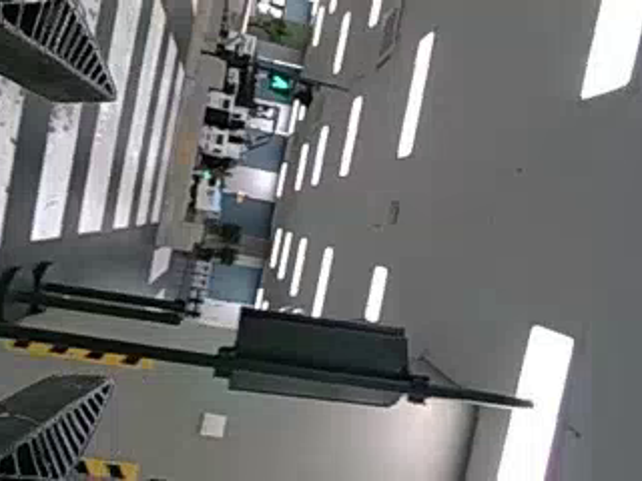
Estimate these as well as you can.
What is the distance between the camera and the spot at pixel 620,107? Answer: Looks like 2.08 metres.
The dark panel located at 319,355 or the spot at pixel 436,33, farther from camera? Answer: Farther: the spot at pixel 436,33
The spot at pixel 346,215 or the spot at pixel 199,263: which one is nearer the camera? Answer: Should be the spot at pixel 346,215.
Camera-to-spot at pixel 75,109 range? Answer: The camera is 2.48 metres from the spot at pixel 75,109.
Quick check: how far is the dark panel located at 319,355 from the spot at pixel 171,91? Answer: Around 4.66 metres, point to point.
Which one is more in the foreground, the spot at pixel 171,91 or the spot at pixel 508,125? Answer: Closer: the spot at pixel 508,125
